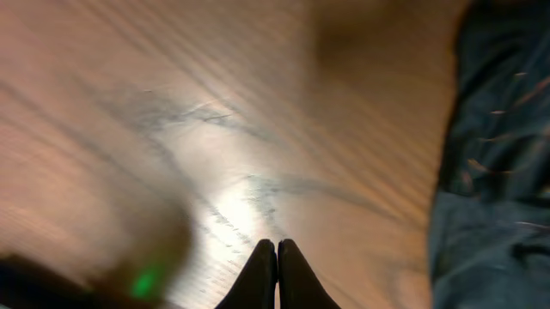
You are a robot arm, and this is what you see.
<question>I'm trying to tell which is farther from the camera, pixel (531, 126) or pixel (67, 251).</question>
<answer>Pixel (67, 251) is further away.</answer>
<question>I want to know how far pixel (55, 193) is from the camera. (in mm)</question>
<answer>Pixel (55, 193) sits about 193 mm away.</answer>
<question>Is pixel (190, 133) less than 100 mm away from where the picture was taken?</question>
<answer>no</answer>
